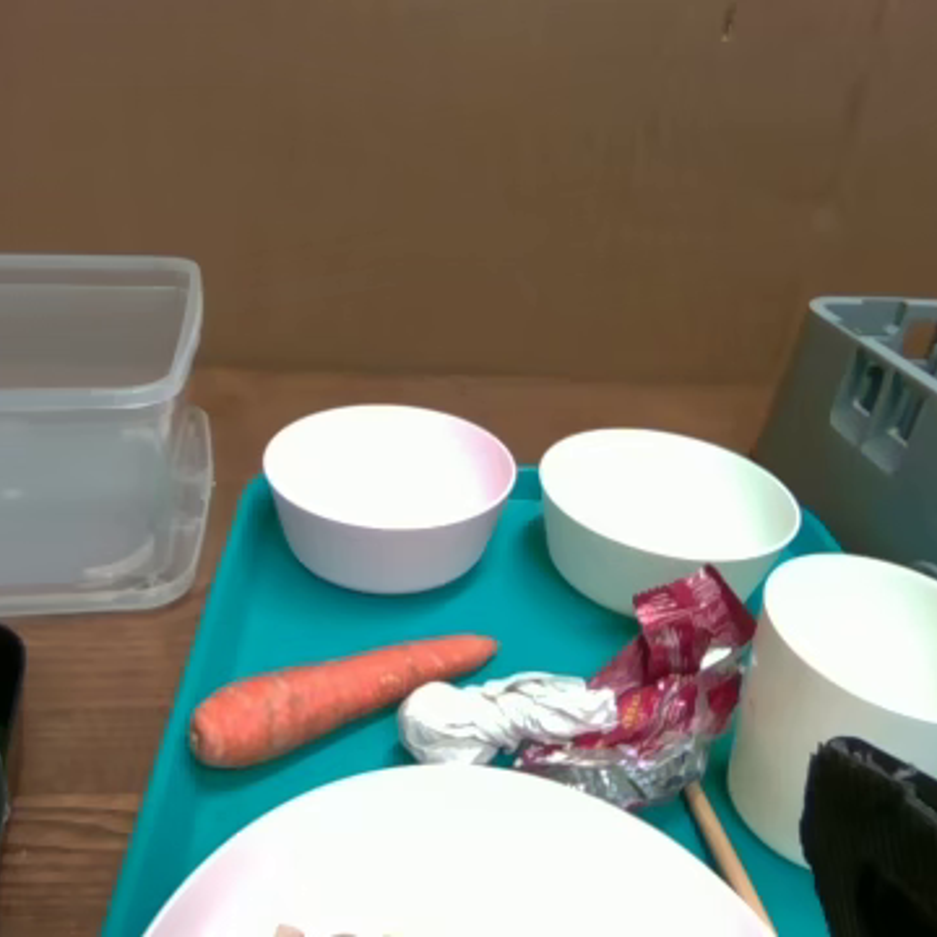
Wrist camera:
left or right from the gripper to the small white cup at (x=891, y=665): right
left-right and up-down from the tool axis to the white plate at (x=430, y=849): right 8 mm, then down 150 mm
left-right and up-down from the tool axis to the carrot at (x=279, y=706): left 43 mm, then down 130 mm
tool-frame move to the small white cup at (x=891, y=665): right 165 mm, then down 112 mm, then forward 156 mm
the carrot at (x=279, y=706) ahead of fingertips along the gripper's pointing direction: 156 mm
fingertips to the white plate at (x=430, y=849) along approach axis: 114 mm
